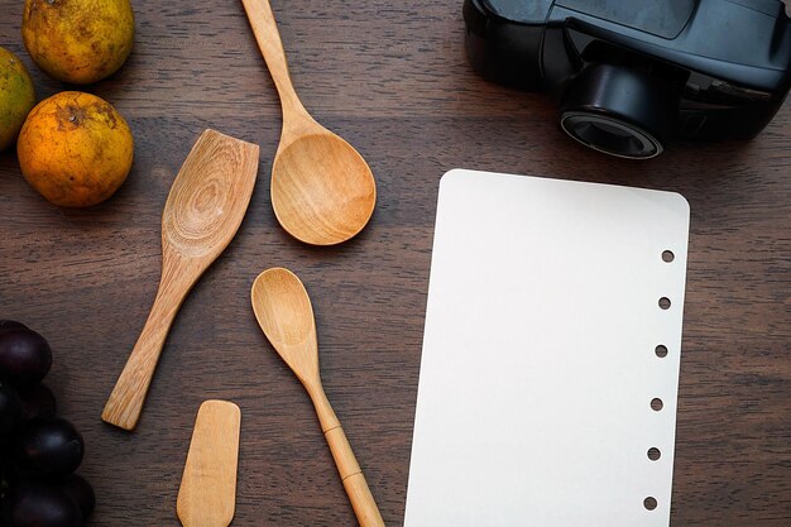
Operator: How long is the wooden scoop at x=187, y=252 in reality? Round it. Spell it out.
Robot: thirteen centimetres
Operator: How much jaw opening does the orange fruit at x=75, y=149 require? Round it. Spell it out.
Robot: four centimetres
Operator: Would you mind estimating how wide the spoon bowl at x=322, y=190 is? Round it. Spell it out.
Robot: four centimetres
